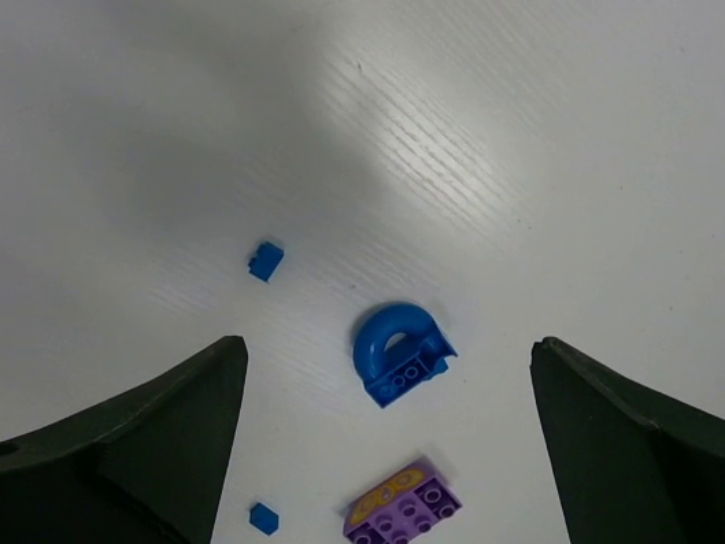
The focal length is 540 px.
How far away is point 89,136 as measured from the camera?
9.11 inches

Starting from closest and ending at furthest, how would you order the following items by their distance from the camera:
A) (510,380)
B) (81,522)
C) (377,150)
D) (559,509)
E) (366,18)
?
1. (81,522)
2. (366,18)
3. (377,150)
4. (510,380)
5. (559,509)

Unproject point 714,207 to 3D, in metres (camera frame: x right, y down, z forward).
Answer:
(0.192, -0.035, 0.279)

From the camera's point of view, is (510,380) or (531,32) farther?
(510,380)

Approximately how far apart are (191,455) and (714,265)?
0.300 meters

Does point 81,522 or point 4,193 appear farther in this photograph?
point 4,193

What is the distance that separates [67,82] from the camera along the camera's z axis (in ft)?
0.732

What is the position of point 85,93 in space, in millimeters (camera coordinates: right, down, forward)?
(-113, -73, 225)

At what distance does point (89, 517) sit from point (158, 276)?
193 mm

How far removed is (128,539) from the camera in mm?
85

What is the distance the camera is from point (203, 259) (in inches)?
10.10

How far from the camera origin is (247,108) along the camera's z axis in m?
0.235

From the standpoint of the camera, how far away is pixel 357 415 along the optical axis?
11.75 inches

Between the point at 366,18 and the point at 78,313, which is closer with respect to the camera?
the point at 366,18

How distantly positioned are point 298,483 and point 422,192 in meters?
0.179

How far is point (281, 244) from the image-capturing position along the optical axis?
0.848 ft

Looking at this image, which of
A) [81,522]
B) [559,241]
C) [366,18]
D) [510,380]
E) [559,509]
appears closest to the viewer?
[81,522]

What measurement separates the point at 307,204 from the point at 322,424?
0.123 m

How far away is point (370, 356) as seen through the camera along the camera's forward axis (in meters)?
0.270

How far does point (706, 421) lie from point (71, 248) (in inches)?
9.83

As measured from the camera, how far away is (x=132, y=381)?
0.275 meters

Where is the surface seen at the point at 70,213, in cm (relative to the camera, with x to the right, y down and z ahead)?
(-12.7, -2.6, 24.2)
